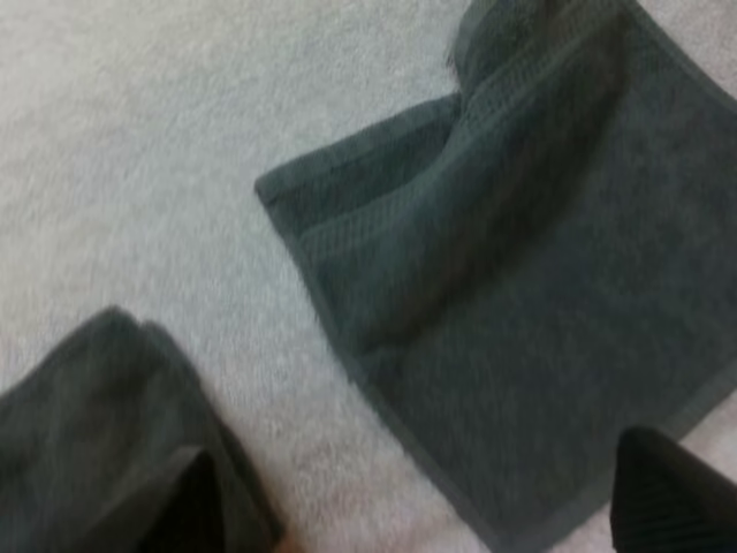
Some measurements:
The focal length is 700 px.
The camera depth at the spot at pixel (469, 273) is 16.0 inches.
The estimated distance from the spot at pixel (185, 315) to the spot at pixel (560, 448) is 8.9 inches.
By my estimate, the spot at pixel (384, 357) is 15.7 inches from the camera.
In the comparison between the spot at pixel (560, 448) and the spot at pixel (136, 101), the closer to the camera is the spot at pixel (560, 448).
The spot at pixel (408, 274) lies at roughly 16.1 inches from the camera.
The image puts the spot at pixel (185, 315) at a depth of 16.3 inches.
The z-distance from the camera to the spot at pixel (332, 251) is 16.4 inches.
